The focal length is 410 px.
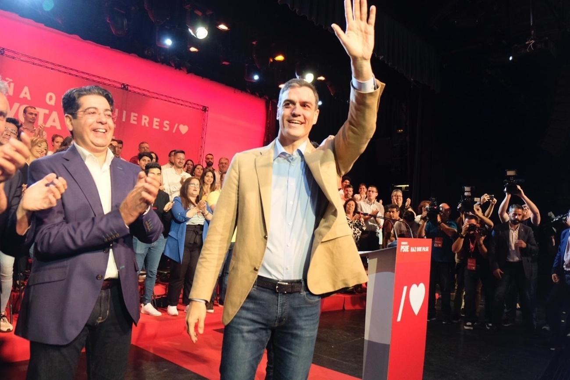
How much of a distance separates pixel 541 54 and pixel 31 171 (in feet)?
26.8

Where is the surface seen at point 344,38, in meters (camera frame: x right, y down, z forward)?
(0.22, -0.55, 1.48)

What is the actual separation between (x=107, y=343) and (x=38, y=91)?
7.51 m

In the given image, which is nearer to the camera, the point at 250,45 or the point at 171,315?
the point at 171,315

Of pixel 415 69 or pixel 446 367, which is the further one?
pixel 415 69

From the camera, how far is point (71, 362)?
1.51m

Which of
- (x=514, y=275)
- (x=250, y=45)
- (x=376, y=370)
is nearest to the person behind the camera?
(x=376, y=370)

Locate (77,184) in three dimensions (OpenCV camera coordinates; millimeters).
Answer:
(-808, -23, 1595)

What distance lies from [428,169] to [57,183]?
923 centimetres

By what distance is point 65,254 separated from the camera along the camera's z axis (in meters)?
1.49

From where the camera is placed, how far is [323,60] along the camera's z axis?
853cm

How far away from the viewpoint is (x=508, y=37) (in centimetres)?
809

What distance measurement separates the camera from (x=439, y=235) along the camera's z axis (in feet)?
20.2

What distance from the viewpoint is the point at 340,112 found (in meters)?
12.6

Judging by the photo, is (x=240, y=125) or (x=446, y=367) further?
(x=240, y=125)

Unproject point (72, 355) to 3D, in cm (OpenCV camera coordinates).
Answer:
(-78, 61, 150)

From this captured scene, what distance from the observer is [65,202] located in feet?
5.12

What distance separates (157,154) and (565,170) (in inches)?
344

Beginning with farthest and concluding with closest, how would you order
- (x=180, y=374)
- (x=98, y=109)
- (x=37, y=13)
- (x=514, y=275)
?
1. (x=37, y=13)
2. (x=514, y=275)
3. (x=180, y=374)
4. (x=98, y=109)

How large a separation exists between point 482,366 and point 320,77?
23.8 feet

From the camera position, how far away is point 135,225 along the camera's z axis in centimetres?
174

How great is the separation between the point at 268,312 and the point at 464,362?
3.57 metres

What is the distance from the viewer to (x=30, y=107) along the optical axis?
5535 mm
